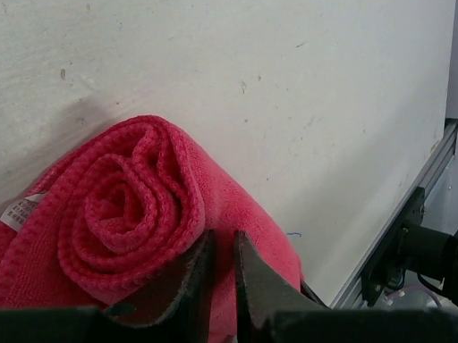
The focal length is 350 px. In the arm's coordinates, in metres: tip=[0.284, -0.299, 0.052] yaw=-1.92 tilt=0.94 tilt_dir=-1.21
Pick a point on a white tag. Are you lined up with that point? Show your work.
White tag: at (18, 212)
Spot straight below the gripper: (163, 207)
Gap right in the image ≈ -0.064 m
Gap up in the image ≈ 0.018 m
Image right, in the arm's axes = (cos(yaw), sin(yaw)) = (cos(-1.92), sin(-1.92)) = (-0.342, -0.940)
Image up, in the arm's axes = (-sin(yaw), cos(yaw)) = (0.940, -0.342)
Move = gap right × image right + gap up × image up = -0.064 × (-0.342, -0.940) + 0.018 × (0.940, -0.342) = (0.039, 0.054) m
New position = tip + move = (0.284, -0.299) + (0.039, 0.054) = (0.323, -0.245) m
Distance to move = √(0.039² + 0.054²) = 0.067 m
Lined up (within 0.02 m)? 0.067 ≥ 0.02, so no
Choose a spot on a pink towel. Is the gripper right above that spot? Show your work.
Pink towel: at (131, 196)
Spot straight below the gripper: (163, 207)
Gap right in the image ≈ -0.035 m
Gap up in the image ≈ 0.023 m
Image right, in the arm's axes = (cos(yaw), sin(yaw)) = (cos(-1.92), sin(-1.92)) = (-0.342, -0.940)
Image up, in the arm's axes = (-sin(yaw), cos(yaw)) = (0.940, -0.342)
Move = gap right × image right + gap up × image up = -0.035 × (-0.342, -0.940) + 0.023 × (0.940, -0.342) = (0.034, 0.025) m
New position = tip + move = (0.284, -0.299) + (0.034, 0.025) = (0.318, -0.274) m
Distance to move = √(0.034² + 0.025²) = 0.042 m
Lined up (within 0.02 m)? 0.042 ≥ 0.02, so no
